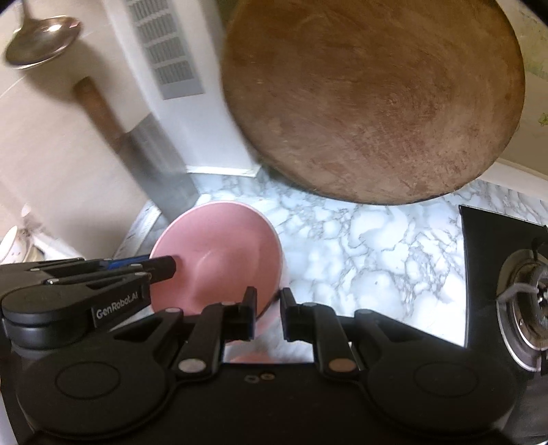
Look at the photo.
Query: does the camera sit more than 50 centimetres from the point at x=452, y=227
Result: no
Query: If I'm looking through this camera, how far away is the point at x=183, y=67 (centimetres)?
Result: about 27.2 centimetres
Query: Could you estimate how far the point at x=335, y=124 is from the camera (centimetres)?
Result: about 28.1 centimetres
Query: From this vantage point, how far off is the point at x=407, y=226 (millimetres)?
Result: about 357 millimetres
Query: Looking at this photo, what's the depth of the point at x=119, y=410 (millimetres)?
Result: about 35 millimetres
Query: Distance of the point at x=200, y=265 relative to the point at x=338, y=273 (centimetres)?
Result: about 20.4 centimetres
